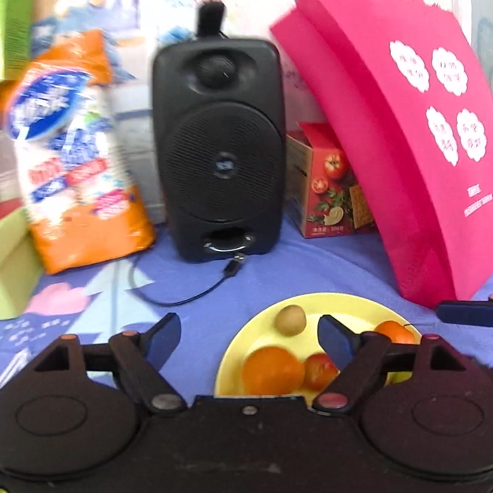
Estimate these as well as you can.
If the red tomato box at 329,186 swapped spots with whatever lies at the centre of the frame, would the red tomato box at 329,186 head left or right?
left

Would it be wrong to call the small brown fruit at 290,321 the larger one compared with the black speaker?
yes

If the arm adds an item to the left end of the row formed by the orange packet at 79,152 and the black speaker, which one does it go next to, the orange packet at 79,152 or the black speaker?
the orange packet

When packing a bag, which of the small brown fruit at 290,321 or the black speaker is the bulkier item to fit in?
the black speaker

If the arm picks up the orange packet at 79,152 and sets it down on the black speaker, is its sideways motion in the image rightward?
yes

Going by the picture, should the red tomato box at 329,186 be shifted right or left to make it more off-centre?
right

